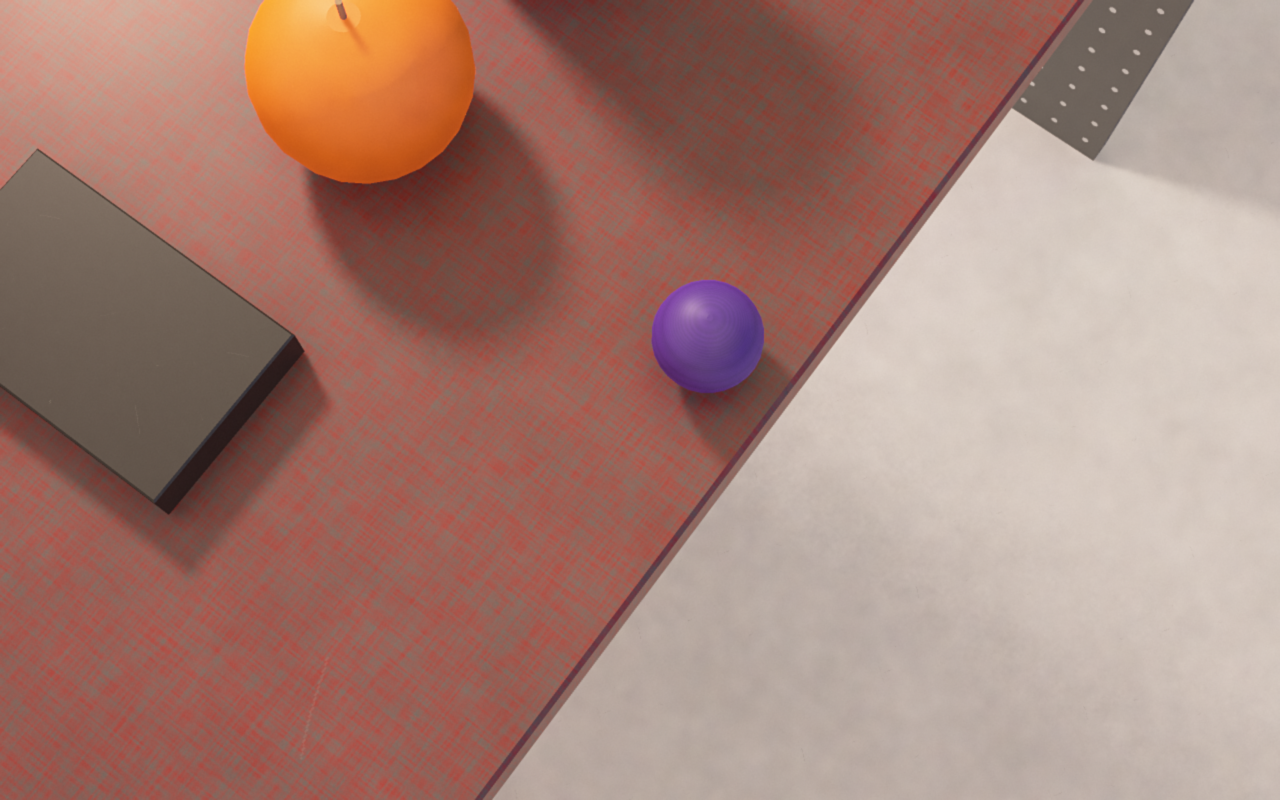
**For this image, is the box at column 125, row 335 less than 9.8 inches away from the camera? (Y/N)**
N.

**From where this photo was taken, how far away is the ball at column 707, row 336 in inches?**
22.7

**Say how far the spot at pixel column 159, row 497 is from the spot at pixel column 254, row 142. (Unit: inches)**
5.7

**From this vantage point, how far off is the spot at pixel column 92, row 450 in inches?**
23.0

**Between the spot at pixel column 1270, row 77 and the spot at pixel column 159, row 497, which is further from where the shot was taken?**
spot at pixel column 1270, row 77

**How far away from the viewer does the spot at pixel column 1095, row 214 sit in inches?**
57.4

